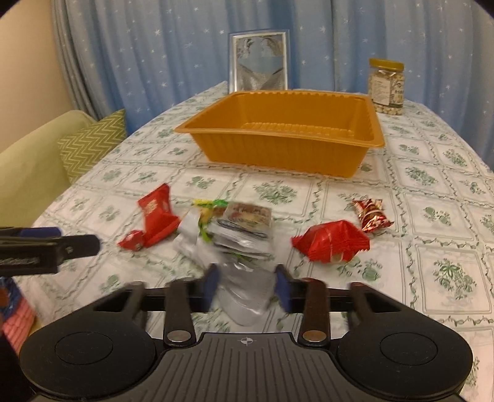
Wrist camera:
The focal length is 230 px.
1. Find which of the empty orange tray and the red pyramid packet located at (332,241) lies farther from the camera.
I'd go with the empty orange tray.
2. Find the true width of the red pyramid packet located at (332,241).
Looks like 2.8 centimetres.
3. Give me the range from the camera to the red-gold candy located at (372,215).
Depth: 19.7 centimetres.
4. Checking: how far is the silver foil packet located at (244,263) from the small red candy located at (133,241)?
Just about 12.7 centimetres.
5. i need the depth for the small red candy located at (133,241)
21.5 centimetres, roughly.
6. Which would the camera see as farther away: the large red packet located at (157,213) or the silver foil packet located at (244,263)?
The large red packet is deeper.
